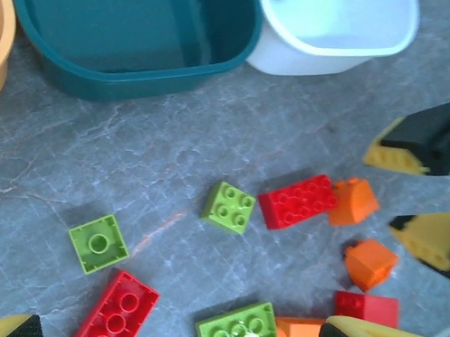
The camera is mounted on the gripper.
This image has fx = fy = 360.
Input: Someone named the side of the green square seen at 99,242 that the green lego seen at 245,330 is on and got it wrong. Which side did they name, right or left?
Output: Left
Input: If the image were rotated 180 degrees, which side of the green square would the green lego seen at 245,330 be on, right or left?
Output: Left
